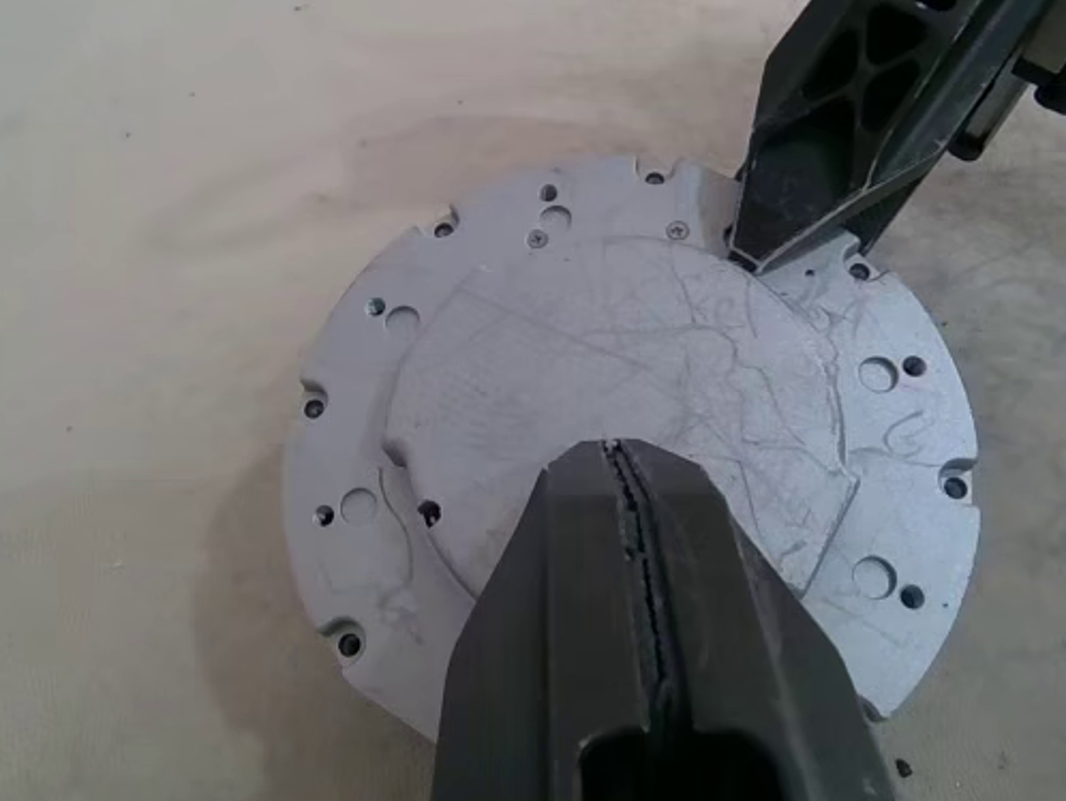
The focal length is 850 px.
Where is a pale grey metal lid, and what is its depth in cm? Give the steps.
Position in the image: (572, 307)
Opposite edges: (286, 457), (972, 425)
Apparent span = sqrt((972 - 286)**2 + (457 - 425)**2) = 687 px
Real span ~ 9.4 cm
Distance = focal length * real span / apparent span = 850 * 9.4 / 687 = 11.6 cm
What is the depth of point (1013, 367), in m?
0.16
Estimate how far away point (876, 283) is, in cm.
12.5
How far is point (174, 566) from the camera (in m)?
0.14
